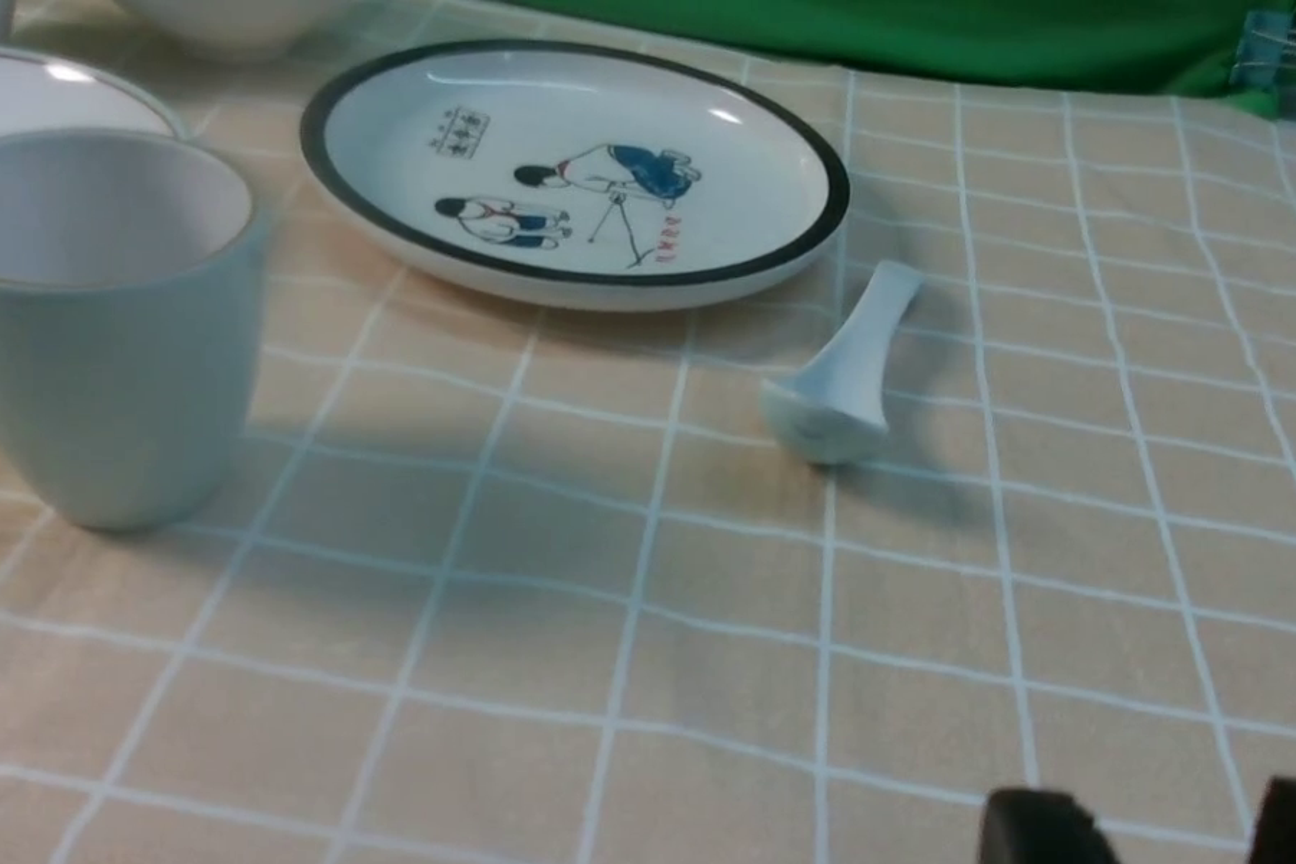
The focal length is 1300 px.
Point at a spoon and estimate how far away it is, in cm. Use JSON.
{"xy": [822, 404], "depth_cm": 37.0}
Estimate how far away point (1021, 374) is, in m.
0.433
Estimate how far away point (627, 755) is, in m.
0.288
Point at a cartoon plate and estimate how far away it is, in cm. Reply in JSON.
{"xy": [484, 153], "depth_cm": 48.2}
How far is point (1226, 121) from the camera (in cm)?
60.6
